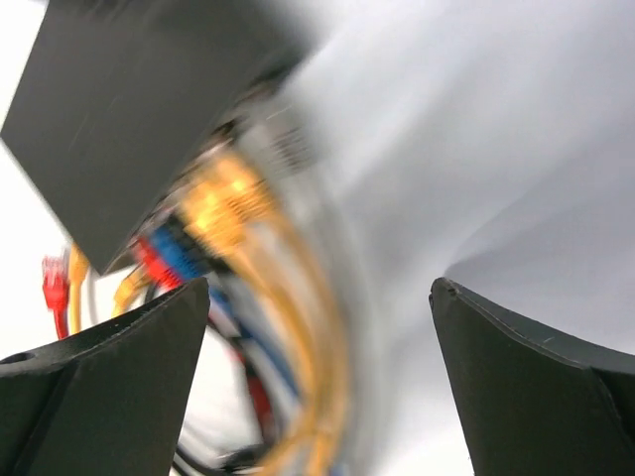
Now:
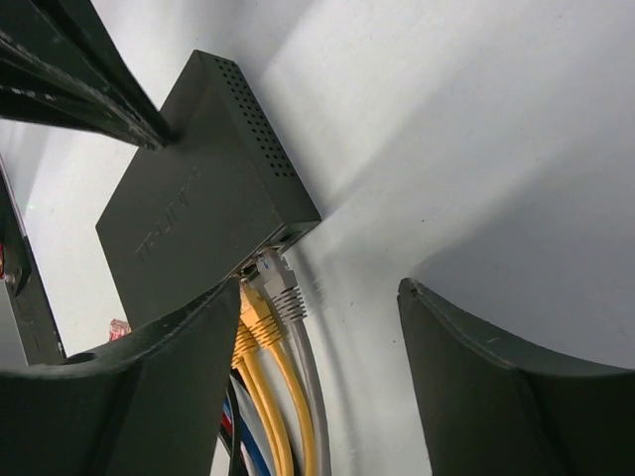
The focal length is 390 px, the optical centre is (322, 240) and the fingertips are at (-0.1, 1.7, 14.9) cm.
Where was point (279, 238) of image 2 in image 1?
[265, 74]
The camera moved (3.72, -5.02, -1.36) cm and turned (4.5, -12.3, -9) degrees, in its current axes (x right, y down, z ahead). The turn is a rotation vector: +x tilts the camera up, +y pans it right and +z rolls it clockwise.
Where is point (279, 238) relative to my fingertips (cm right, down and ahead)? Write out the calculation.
Match in image 1: (265, 74)
Lens distortion: small
Without the rotation = (265, 74) rotated by (-4.5, 12.3, 9) degrees = (373, 109)
Disparity in y = 109 − 238 = -129 px
Pixels from centre = 109 − 240 = -131 px
Depth = (focal length × move down − pixels from centre × move ahead) / disparity = (390 × (-5.02) − (-131) × (-1.36)) / (-129) = (-1957.8 − 178.16) / (-129) = -2135.96 / (-129) = 16.6 cm
Right of the camera = (x − centre x) × depth / focal length = (279 − 322) × 16.6 / 390 = -1.8 cm
Down from the camera = (y − centre y) × depth / focal length = (238 − 240) × 16.6 / 390 = -0.1 cm
From the fingertips = (right, down, depth) − fingertips = (-1.8, -0.1, 16.6) − (-0.1, 1.7, 14.9) = (-1.7, -1.8, 1.7) cm
Would the fingertips close on that exact spot? no
